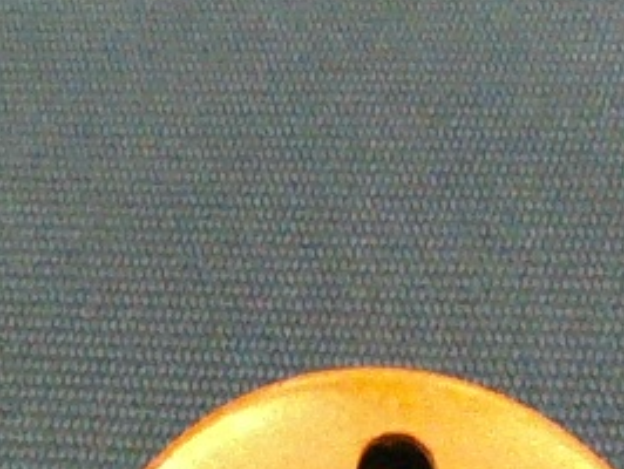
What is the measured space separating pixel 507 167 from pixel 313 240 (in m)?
0.037

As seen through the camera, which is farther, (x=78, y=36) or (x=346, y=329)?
(x=78, y=36)

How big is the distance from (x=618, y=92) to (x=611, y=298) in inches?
1.68

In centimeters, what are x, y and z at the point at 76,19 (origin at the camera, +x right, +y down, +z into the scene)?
(-4.8, -4.4, 18.8)

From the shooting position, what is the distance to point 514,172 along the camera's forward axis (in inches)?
6.70

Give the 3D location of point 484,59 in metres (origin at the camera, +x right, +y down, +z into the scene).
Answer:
(0.032, -0.033, 0.182)

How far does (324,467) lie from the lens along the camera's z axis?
0.244ft

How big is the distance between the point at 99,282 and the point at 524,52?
0.091 metres

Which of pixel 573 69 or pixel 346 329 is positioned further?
pixel 573 69

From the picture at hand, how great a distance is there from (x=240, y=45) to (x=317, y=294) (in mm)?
55

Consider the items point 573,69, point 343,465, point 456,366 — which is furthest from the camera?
point 573,69

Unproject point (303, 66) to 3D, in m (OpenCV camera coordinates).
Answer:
(-0.002, -0.032, 0.182)

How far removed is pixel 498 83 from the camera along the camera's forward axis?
0.180 metres

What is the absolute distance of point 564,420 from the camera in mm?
149

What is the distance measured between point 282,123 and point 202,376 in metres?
0.051

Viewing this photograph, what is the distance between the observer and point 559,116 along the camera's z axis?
0.578ft

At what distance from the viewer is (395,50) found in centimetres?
18.4

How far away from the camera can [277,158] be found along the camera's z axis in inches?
6.76

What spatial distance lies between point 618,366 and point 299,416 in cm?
9.2

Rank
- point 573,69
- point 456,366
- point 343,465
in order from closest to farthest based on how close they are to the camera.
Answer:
point 343,465, point 456,366, point 573,69

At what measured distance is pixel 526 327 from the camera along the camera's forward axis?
0.513 feet

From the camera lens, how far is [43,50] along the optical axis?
0.184 metres
